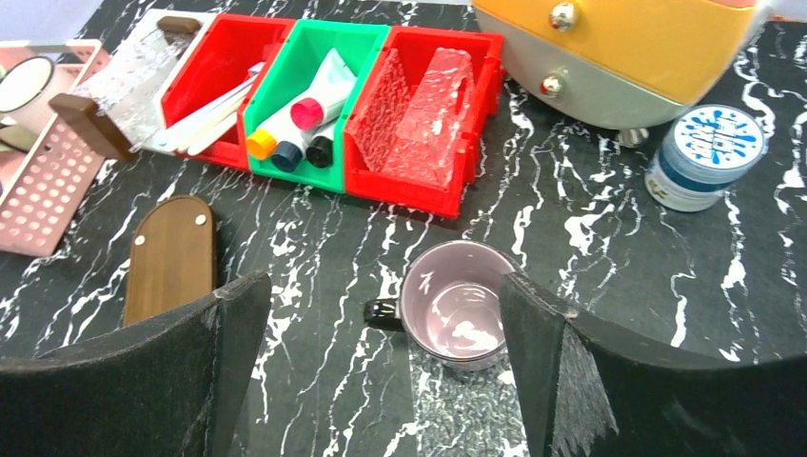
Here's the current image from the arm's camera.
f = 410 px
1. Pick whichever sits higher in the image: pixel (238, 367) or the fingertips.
The fingertips.
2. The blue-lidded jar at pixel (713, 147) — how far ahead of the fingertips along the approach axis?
17 centimeters.
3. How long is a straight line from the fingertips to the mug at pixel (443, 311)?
24 centimeters.
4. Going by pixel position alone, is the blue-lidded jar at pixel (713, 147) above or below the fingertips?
Above.
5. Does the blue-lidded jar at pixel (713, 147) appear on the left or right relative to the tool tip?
Right.
